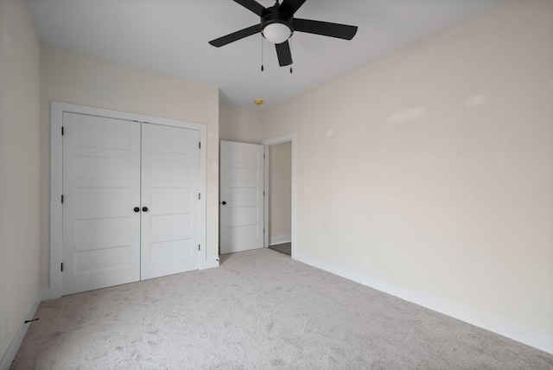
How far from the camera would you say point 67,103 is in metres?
2.82

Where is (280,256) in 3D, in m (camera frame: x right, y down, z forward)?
(0.07, 1.24, 4.41)

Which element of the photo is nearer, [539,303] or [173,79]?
[539,303]

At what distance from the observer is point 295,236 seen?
4.23 metres

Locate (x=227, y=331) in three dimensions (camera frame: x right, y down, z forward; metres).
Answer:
(-0.41, 1.22, 2.12)

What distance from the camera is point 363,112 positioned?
3201 mm

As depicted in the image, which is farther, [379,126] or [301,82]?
[301,82]

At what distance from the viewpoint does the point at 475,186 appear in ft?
7.40

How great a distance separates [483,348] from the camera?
6.31 feet

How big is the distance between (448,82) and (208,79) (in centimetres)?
287

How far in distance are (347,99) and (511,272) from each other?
2466mm

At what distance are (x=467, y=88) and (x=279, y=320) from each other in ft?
8.86

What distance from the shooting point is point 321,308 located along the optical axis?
2.54 meters

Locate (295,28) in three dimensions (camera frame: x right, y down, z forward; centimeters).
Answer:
(15, -118, 192)

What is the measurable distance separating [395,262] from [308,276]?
1.14 m

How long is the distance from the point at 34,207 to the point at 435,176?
3.89m

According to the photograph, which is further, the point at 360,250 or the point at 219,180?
the point at 219,180

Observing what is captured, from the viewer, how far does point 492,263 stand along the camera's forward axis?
2164mm

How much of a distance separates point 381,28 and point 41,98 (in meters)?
3.53

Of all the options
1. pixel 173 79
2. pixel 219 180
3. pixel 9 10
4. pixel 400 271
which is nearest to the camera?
pixel 9 10

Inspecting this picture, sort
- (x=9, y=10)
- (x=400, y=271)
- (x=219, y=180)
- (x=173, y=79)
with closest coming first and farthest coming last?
(x=9, y=10) < (x=400, y=271) < (x=173, y=79) < (x=219, y=180)

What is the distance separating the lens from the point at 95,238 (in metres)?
2.97

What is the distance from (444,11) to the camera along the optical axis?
218 cm
